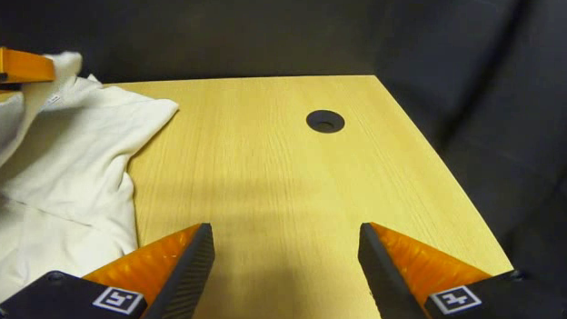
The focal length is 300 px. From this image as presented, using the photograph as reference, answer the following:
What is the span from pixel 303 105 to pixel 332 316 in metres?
0.332

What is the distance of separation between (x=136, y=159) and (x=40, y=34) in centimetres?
30.7

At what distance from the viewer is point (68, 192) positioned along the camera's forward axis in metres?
0.252

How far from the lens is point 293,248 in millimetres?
259

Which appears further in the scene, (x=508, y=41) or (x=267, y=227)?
(x=508, y=41)

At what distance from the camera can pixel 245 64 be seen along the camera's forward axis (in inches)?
18.05

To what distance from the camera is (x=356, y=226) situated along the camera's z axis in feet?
0.927

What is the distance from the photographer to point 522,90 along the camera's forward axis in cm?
38.6

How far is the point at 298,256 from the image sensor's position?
25.3 centimetres

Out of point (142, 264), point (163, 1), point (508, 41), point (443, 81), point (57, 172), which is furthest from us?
point (443, 81)

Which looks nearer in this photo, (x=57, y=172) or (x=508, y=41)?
(x=57, y=172)

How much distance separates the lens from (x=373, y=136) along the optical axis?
1.284 feet

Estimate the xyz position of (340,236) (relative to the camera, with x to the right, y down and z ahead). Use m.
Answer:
(0.054, 0.087, 0.272)

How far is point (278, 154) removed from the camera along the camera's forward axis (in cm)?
35.3

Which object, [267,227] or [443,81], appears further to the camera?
[443,81]

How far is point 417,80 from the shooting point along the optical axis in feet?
1.669

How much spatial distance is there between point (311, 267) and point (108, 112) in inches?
13.86

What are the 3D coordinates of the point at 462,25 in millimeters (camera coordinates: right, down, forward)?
(327, -253, 399)

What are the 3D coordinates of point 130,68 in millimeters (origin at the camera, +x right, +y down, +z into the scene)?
(-263, -164, 424)

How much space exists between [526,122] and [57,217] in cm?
71.8

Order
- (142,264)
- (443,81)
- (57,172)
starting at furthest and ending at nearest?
(443,81) > (57,172) > (142,264)

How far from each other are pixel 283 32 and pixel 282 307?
1.345 ft

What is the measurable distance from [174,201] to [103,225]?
0.266 ft
